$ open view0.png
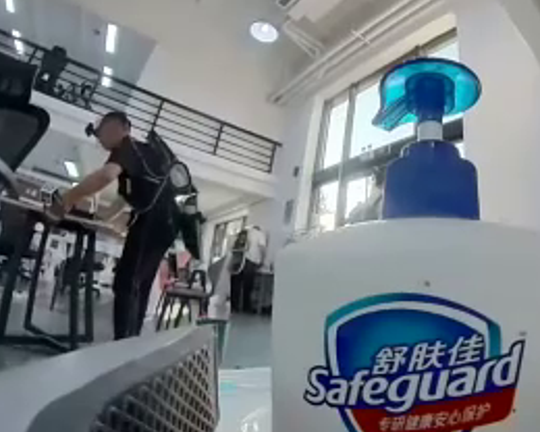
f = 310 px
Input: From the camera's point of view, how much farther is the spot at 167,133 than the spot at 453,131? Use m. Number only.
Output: 2.76
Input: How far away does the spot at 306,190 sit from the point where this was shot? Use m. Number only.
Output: 6.19
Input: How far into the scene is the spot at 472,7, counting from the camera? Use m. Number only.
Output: 2.99
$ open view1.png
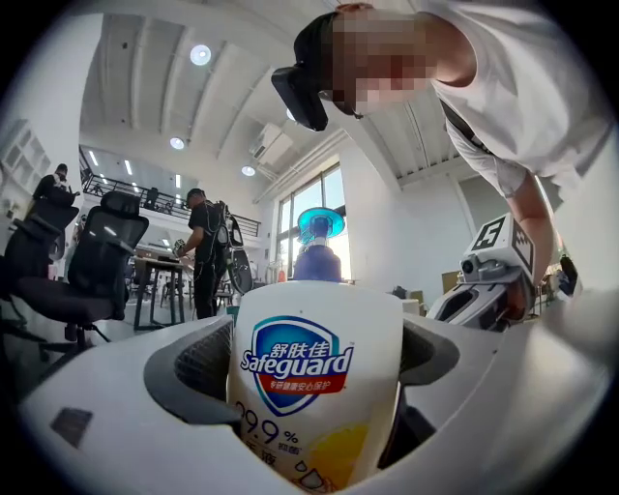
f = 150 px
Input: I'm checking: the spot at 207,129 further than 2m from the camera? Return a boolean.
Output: True
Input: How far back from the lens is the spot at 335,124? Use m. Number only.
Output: 3.67
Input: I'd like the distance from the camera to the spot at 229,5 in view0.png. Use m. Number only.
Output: 6.21
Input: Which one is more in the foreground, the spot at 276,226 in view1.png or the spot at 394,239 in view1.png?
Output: spot at 394,239 in view1.png
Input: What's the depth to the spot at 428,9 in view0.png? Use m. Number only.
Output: 3.65
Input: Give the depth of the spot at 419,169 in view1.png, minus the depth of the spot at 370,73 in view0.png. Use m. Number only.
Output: -3.20
